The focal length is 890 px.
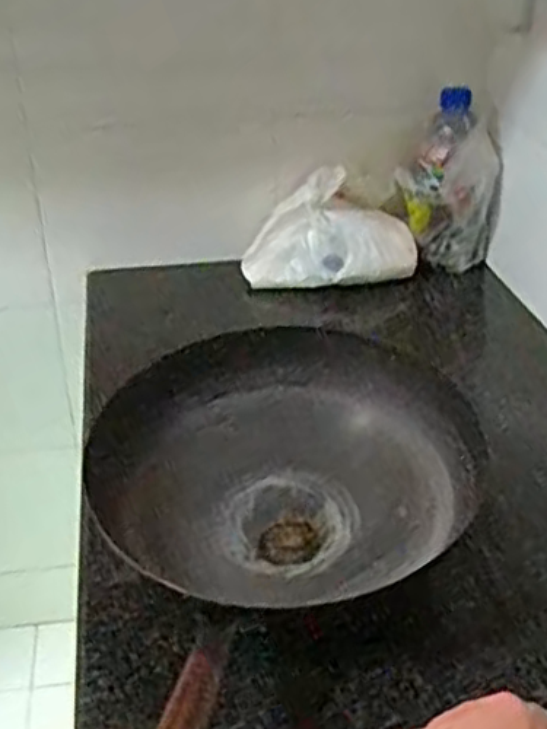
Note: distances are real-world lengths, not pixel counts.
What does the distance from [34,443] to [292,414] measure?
756 millimetres

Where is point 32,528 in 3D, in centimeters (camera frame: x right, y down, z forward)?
(-41.5, 28.3, 152.0)

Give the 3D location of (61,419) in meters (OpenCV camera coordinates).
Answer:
(-0.345, 0.090, 1.449)

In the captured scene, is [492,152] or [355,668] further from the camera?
[492,152]

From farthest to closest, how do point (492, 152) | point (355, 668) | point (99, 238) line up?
point (99, 238) > point (492, 152) > point (355, 668)

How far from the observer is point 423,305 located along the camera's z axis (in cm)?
123.8

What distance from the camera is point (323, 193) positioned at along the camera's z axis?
1156 mm

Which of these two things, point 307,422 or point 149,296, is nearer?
point 307,422

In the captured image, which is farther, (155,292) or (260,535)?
(155,292)

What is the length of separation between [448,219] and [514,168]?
0.329 ft

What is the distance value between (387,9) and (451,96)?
29.9cm

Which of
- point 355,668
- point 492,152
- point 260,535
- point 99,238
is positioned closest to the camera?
point 355,668

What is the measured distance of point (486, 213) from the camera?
1184mm

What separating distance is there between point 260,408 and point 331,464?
0.083 m

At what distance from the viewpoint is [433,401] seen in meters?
0.797

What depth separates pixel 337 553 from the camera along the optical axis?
2.445 ft

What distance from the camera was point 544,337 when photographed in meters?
1.154

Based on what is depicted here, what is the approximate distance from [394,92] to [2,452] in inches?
33.95

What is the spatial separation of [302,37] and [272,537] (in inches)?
35.07

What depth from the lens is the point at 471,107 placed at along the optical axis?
112.2cm

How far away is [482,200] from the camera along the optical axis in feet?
3.857

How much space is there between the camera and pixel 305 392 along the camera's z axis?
82.1 cm

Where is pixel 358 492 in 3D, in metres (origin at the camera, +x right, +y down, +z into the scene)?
(0.075, 0.114, 0.792)
